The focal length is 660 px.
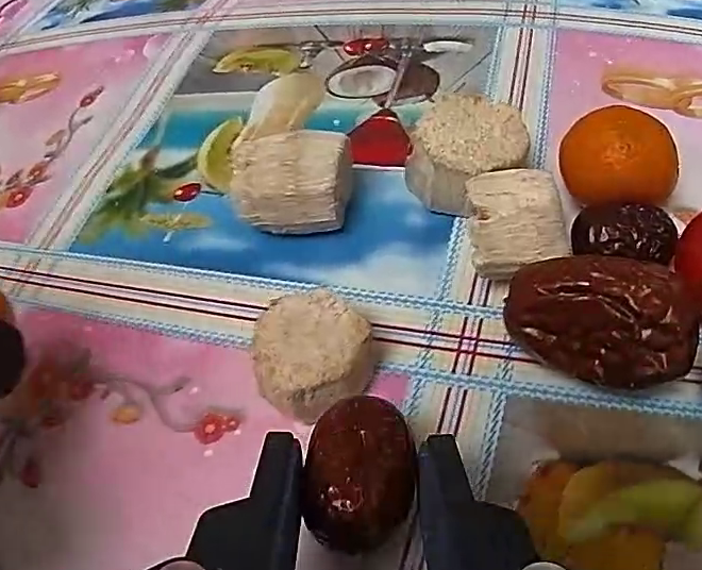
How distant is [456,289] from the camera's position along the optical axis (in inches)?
6.49

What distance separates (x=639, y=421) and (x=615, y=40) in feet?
0.50

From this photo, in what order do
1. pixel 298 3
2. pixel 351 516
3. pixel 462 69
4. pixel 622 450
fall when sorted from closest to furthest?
pixel 351 516, pixel 622 450, pixel 462 69, pixel 298 3

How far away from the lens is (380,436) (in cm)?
11.9

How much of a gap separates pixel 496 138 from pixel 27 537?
0.525 feet

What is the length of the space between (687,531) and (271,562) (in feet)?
0.29

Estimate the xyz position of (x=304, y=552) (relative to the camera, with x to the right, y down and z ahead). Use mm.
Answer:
(-10, 56, 129)

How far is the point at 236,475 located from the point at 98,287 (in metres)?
0.08

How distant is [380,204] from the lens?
0.615 feet

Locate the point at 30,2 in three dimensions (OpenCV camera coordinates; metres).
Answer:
(-0.212, -0.186, 0.366)

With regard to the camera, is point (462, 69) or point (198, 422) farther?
point (462, 69)

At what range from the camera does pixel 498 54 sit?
0.727ft

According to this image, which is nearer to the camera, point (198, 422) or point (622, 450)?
point (622, 450)

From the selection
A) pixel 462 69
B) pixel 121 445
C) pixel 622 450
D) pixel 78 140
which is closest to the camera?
pixel 622 450

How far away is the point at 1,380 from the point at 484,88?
172 mm

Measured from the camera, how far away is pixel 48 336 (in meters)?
0.18

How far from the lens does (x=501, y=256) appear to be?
0.15m

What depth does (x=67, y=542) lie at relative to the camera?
138mm

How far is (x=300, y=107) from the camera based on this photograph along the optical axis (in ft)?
0.74

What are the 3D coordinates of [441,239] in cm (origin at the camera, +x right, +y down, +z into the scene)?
(2.5, -1.2, 17.6)

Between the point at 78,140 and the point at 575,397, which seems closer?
the point at 575,397

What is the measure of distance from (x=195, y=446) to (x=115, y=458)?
22 millimetres

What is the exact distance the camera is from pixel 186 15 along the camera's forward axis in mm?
290
